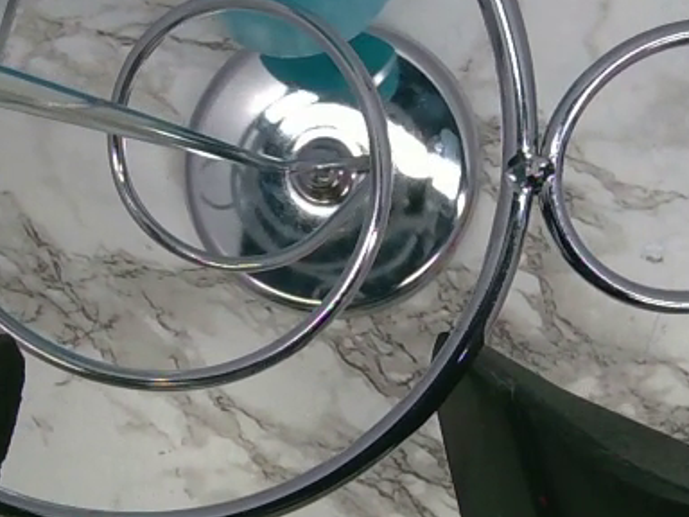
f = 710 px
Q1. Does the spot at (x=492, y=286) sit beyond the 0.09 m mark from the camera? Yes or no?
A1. yes

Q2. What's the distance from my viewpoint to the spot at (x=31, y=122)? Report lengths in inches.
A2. roughly 14.4 in

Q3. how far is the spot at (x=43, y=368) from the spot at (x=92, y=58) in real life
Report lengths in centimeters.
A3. roughly 17.1 cm

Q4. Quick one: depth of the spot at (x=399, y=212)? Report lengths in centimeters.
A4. roughly 35.0 cm

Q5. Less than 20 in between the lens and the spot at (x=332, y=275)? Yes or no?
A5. yes

